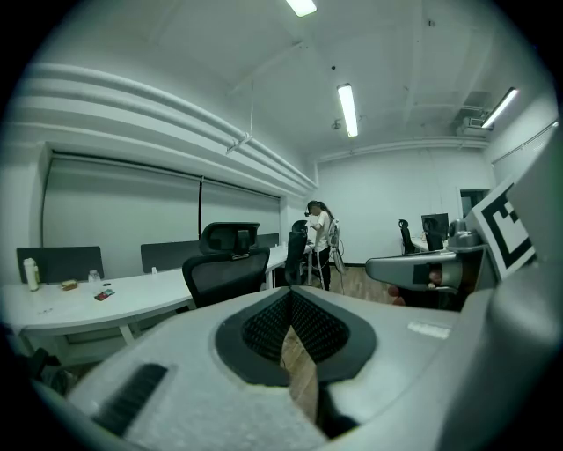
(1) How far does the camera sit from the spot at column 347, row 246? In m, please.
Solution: 2.88 m.
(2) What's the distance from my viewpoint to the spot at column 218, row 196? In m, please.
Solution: 1.67 m.
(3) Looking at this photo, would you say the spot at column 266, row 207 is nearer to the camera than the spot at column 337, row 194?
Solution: Yes.
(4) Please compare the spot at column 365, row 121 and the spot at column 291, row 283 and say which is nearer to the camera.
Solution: The spot at column 291, row 283.
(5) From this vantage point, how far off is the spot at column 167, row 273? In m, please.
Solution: 0.84 m.
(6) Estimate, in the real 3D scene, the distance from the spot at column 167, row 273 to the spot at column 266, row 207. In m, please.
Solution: 1.89 m.
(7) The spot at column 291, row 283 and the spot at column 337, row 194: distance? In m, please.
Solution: 2.37 m.
